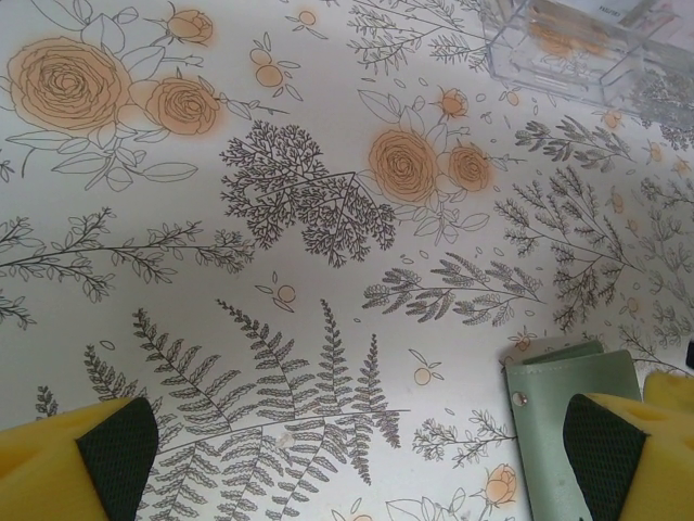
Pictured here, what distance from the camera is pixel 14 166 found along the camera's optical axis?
0.149 metres

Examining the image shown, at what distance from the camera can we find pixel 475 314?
0.214 meters

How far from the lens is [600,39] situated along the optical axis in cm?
29.1

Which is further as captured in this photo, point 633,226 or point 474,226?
point 633,226

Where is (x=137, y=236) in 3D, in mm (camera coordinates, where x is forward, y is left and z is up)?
(160, 81, 10)

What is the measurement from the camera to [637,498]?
7.2 cm

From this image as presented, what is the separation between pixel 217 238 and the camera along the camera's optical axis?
0.563 ft

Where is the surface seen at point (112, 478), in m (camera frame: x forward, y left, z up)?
(0.080, 0.045, -0.041)

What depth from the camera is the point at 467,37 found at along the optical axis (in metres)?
0.255

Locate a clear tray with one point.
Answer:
[564, 55]

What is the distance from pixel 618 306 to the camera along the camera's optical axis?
10.09 inches

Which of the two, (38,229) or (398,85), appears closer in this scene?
(38,229)

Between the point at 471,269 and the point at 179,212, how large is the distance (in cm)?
14.2

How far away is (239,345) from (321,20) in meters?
0.167

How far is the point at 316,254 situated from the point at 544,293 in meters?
0.135

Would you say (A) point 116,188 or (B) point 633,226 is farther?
(B) point 633,226

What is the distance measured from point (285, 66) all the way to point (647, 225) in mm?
258

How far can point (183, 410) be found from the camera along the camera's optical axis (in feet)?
0.505
